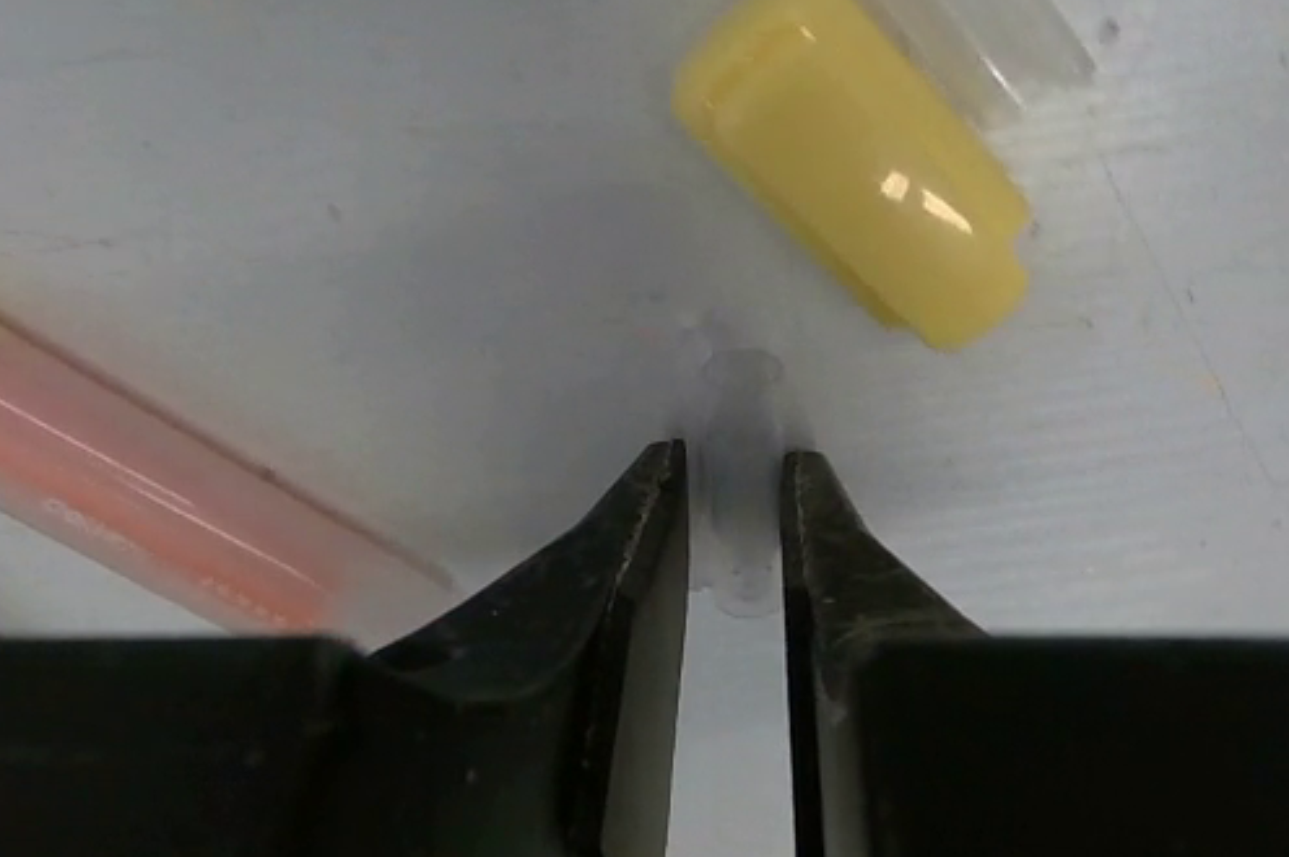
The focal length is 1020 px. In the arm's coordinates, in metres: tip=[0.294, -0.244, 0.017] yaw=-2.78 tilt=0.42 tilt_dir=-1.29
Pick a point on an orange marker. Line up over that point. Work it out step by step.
Orange marker: at (63, 453)
Where the gripper would land: (739, 467)
Gap right in the picture ≈ -0.092 m
Gap up in the picture ≈ 0.009 m
Picture right, in the arm's axes = (cos(yaw), sin(yaw)) = (cos(-2.78), sin(-2.78)) = (-0.935, -0.354)
Picture up, in the arm's axes = (-sin(yaw), cos(yaw)) = (0.354, -0.935)
Move = gap right · picture right + gap up · picture up = -0.092 · (-0.935, -0.354) + 0.009 · (0.354, -0.935) = (0.089, 0.024) m
Target = tip + move = (0.294, -0.244) + (0.089, 0.024) = (0.383, -0.220) m
Length of the move = √(0.089² + 0.024²) = 0.092 m
Lined up before the move (within 0.02 m)? 0.092 ≥ 0.02, so no
